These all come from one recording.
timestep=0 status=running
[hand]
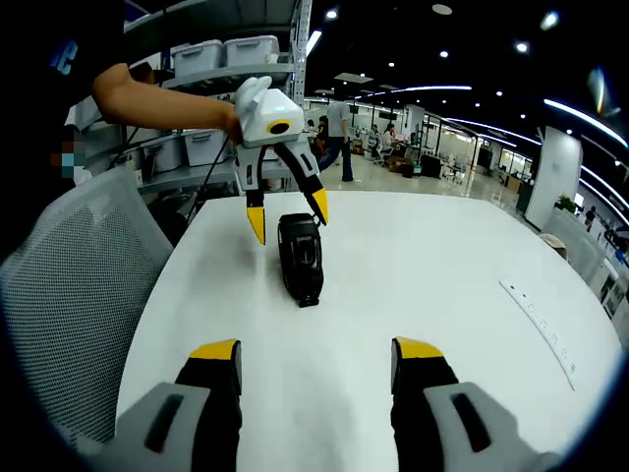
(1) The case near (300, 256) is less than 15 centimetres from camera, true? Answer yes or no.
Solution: no
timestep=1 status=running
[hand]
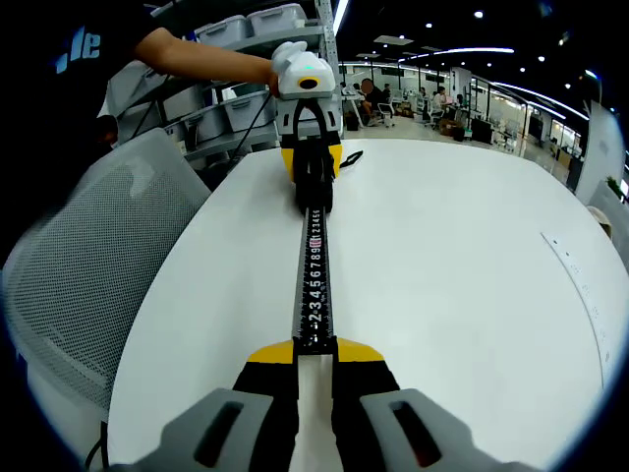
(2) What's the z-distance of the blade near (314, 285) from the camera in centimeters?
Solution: 16.1 centimetres
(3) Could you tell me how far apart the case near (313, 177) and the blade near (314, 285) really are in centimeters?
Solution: 13.3 centimetres
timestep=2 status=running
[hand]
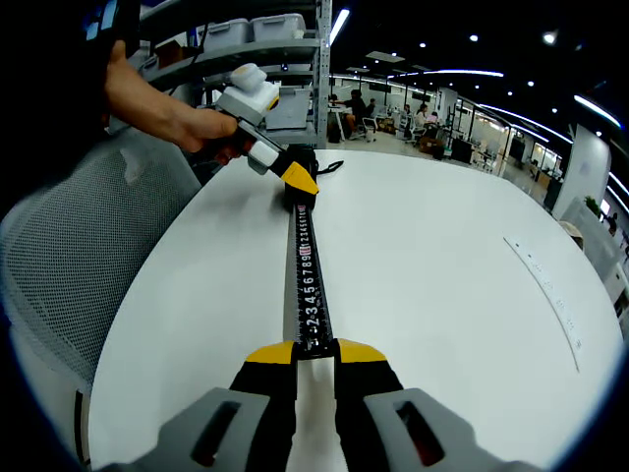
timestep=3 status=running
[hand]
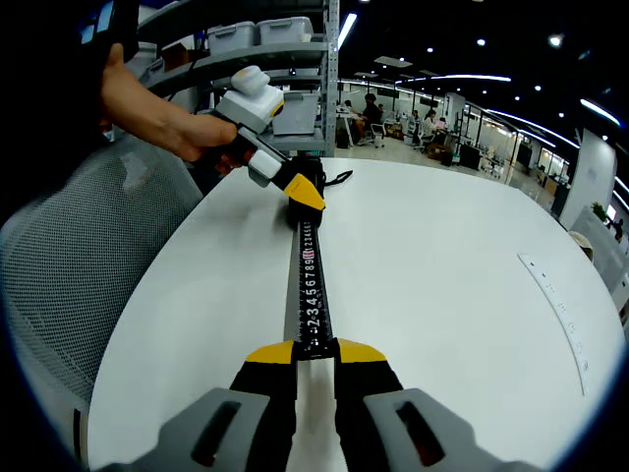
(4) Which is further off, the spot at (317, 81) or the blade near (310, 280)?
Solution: the spot at (317, 81)
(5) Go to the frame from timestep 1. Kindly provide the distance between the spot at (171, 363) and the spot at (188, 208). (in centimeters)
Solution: 28.9 centimetres
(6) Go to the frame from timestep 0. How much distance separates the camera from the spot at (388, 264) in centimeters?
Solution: 31.7 centimetres
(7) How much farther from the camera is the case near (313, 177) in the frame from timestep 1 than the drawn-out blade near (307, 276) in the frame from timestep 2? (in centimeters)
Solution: 7.4 centimetres
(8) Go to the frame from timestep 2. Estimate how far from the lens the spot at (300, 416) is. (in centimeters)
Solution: 10.5 centimetres
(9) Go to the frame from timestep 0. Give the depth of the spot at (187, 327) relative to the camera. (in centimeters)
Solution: 19.1 centimetres
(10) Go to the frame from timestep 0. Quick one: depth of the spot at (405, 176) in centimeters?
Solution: 429.6 centimetres
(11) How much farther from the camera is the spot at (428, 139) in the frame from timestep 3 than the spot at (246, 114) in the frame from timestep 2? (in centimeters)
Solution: 393.9 centimetres
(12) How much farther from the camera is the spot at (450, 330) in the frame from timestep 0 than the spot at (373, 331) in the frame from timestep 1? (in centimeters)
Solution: 5.9 centimetres
